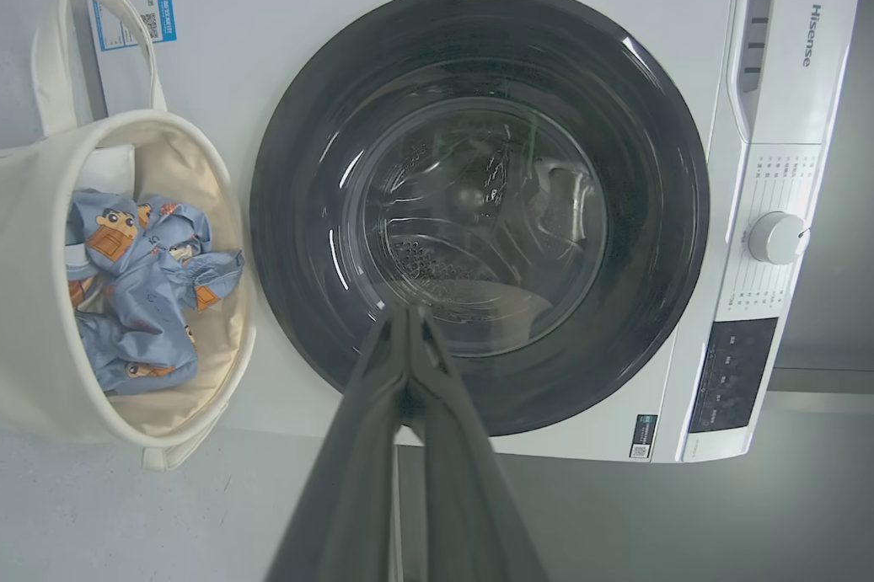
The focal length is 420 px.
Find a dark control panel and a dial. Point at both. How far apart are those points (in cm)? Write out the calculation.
Dark control panel: pixel (731, 371), depth ≈ 46.3 cm
Dial: pixel (776, 237), depth ≈ 39.5 cm
Gap in the image plane ≈ 14.8 cm
Depth gap = 46.3 - 39.5 = 6.8 cm
Total distance = √(gap in the image plane² + depth gap²) = √(14.8² + 6.8²) = 16.3 cm
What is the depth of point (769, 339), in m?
0.448
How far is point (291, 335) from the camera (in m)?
0.514
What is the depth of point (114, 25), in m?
0.464
